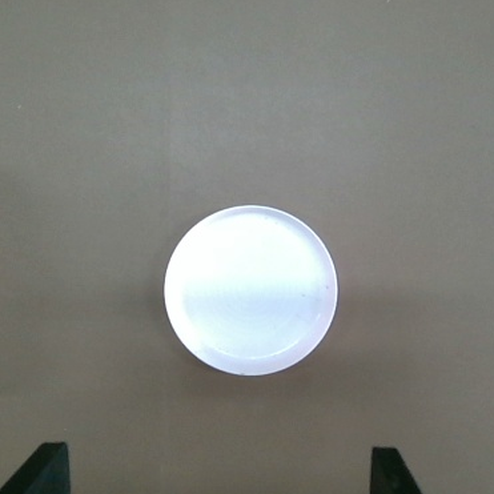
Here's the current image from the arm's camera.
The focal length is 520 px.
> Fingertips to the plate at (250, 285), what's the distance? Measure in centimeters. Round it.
roughly 41 cm
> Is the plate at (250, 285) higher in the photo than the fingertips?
yes
